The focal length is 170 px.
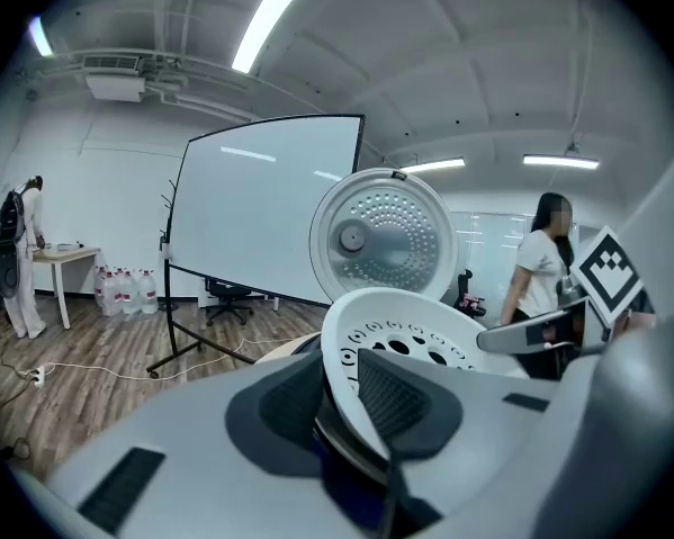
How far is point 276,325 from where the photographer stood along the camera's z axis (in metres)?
2.040

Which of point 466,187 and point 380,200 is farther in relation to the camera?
point 466,187

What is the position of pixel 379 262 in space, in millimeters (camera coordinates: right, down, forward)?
(72, -11, 278)

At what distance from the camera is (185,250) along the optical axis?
0.819 meters

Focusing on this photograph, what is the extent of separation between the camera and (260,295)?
270.3 centimetres

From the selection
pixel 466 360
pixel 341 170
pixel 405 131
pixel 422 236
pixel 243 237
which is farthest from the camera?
pixel 405 131

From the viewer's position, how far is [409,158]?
3.338 meters

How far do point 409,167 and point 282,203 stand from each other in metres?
3.101

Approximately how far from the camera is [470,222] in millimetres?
2949

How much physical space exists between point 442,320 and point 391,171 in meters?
0.245

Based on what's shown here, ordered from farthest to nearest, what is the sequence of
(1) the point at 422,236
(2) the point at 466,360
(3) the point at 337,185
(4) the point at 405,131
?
(4) the point at 405,131
(1) the point at 422,236
(3) the point at 337,185
(2) the point at 466,360

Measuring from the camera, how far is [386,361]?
87 mm

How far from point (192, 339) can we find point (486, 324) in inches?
178.51

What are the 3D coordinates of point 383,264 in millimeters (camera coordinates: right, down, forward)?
(78, -7, 279)

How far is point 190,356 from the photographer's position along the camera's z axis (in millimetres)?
1090

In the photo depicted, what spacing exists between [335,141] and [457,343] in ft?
2.694

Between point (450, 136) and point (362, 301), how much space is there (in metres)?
3.836

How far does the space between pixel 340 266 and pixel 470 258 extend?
150.83 inches

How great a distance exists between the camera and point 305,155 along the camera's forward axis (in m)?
0.665

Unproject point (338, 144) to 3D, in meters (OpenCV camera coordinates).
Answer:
(0.005, -0.547, 0.640)

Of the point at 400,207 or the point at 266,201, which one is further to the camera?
the point at 266,201

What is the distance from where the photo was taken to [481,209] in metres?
2.778

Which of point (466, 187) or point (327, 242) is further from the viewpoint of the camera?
point (466, 187)
